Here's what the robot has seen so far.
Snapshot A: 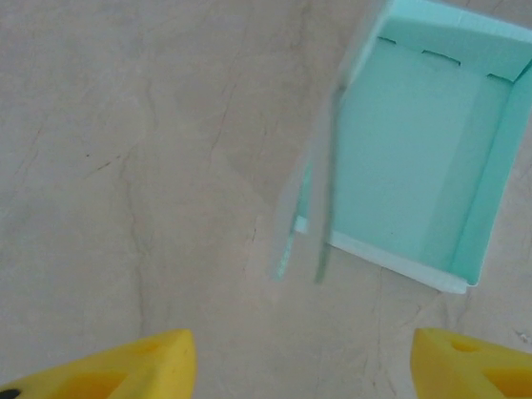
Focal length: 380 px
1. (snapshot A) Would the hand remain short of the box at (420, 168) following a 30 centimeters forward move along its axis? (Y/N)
N
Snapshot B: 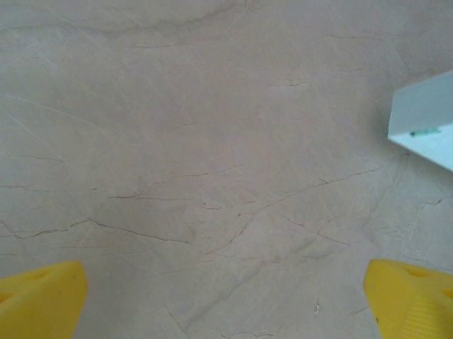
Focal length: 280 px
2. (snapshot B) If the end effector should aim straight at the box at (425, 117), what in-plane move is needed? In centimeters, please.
Move the gripper 13.8 centimeters to the right and 2.2 centimeters up.
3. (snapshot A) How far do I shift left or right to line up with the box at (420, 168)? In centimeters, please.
For the box at (420, 168): 7.5 centimeters to the right.
